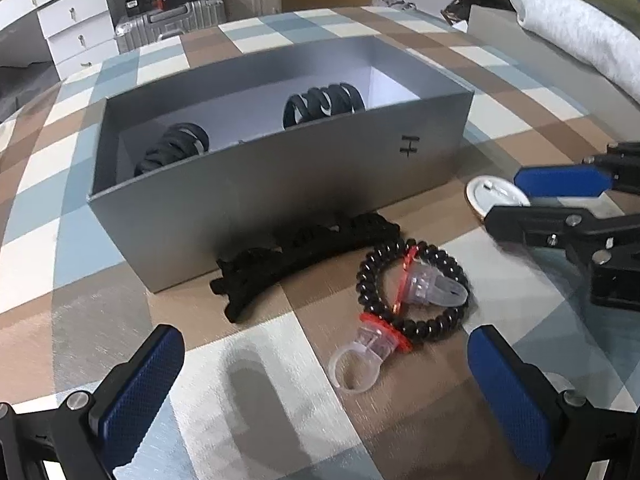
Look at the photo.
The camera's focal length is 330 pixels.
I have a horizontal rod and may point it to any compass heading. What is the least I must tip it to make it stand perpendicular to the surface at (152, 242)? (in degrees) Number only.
1
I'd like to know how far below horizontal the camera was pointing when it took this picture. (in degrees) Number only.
52
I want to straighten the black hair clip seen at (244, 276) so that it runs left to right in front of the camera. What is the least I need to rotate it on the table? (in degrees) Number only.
31
